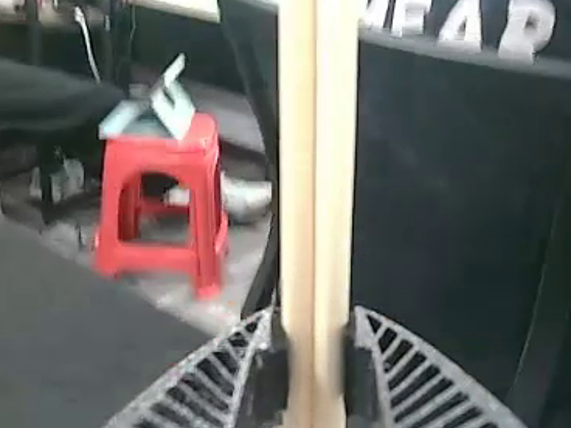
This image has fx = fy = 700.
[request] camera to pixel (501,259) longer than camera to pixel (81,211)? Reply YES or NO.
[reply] NO
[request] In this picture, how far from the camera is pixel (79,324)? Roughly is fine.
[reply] 52cm
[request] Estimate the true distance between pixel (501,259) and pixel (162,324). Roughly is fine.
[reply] 37cm
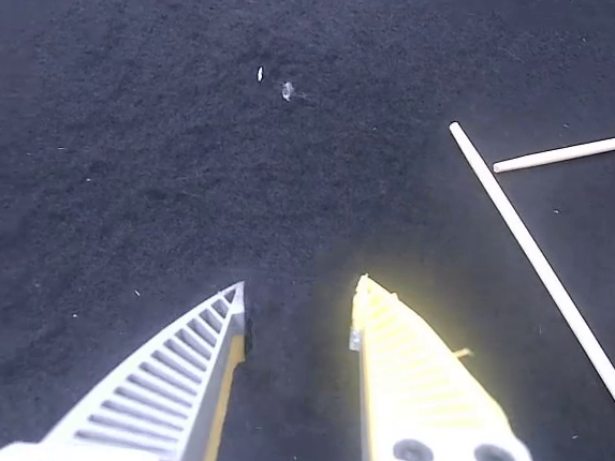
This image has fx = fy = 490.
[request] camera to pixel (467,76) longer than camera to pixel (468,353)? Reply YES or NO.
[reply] YES
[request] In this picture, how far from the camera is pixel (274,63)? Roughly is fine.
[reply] 24cm
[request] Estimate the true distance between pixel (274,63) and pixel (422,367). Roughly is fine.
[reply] 18cm
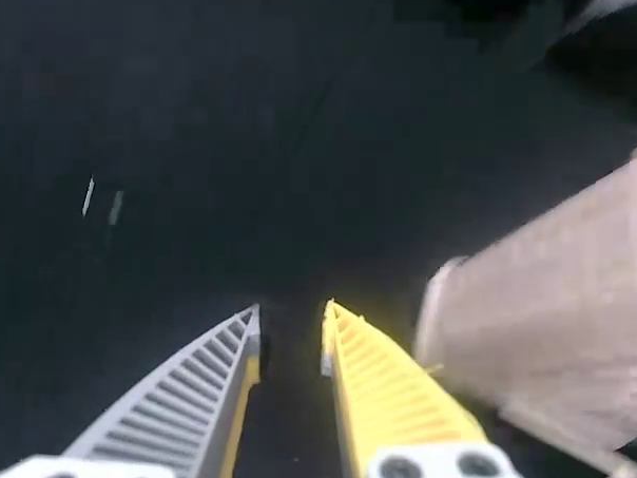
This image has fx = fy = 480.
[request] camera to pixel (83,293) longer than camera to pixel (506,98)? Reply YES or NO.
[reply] NO
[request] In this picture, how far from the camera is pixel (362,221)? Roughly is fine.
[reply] 26cm
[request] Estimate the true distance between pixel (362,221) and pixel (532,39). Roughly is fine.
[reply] 18cm
